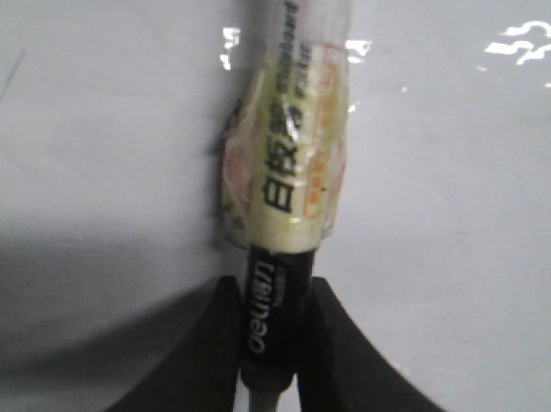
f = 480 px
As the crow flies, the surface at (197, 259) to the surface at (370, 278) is 4.9 centimetres.
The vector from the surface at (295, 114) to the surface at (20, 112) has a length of 6.1 centimetres.
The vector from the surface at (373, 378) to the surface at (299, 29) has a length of 5.9 centimetres.
